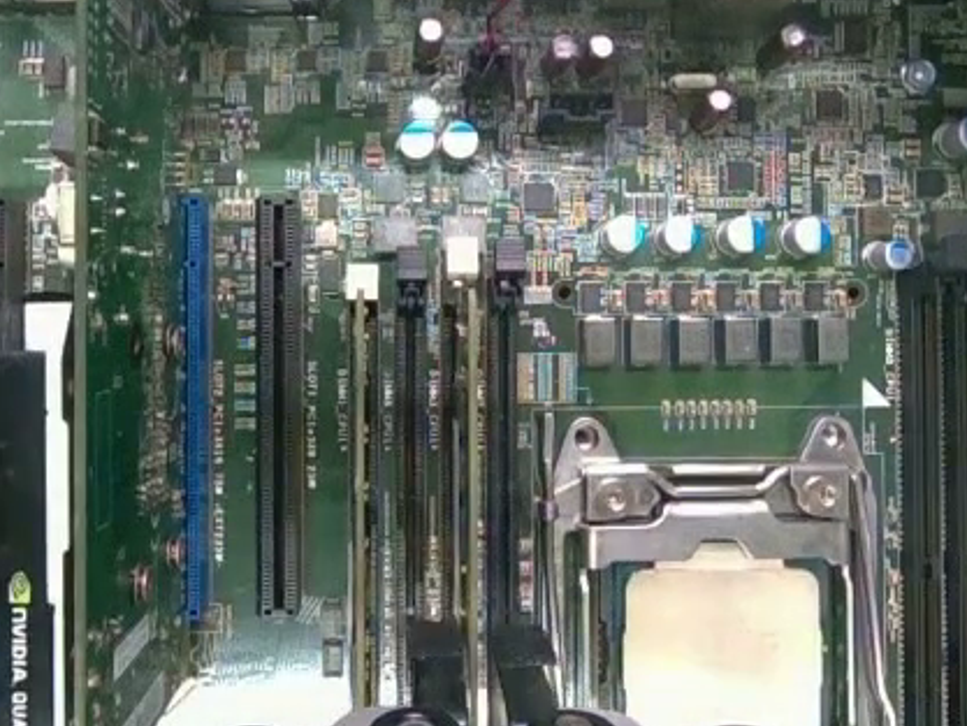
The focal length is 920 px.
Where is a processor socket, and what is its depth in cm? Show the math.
Position in the image: (724, 636)
Edge pixels: (552, 599), (877, 590)
Apparent span = sqrt((877 - 552)**2 + (599 - 590)**2) = 325 px
Actual span ~ 7.2 cm
Distance from the camera = focal length * actual span / apparent span = 920 * 7.2 / 325 = 20.4 cm
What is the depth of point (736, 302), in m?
0.207
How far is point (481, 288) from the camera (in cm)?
20.2
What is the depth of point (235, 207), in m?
0.205
